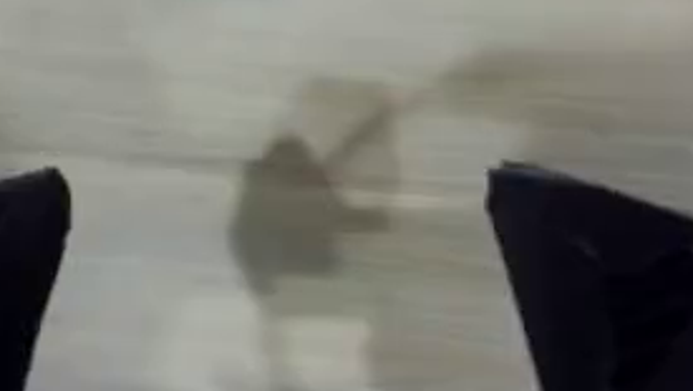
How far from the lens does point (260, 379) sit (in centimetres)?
38.5

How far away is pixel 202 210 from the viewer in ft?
1.255

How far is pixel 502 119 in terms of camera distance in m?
0.372

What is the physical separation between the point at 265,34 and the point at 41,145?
10.7 centimetres

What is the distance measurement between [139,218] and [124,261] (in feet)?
0.063

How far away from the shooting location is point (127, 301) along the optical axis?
1.270 ft

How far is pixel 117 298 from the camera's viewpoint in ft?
1.271

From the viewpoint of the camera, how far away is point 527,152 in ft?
1.222

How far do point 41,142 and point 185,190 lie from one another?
0.217 feet

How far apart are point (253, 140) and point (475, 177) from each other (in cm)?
9.1

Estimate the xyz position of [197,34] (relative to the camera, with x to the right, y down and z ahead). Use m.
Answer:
(-0.062, -0.067, 0.378)

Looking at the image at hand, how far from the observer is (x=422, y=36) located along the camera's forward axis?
1.222 ft

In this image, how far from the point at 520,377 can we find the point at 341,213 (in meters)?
0.095

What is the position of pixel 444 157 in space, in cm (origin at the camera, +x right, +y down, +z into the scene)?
(3.9, -1.6, 37.5)

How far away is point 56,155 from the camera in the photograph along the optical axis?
0.385 meters

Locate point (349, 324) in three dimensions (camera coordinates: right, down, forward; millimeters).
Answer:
(0, 52, 381)

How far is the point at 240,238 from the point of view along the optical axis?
0.382 m
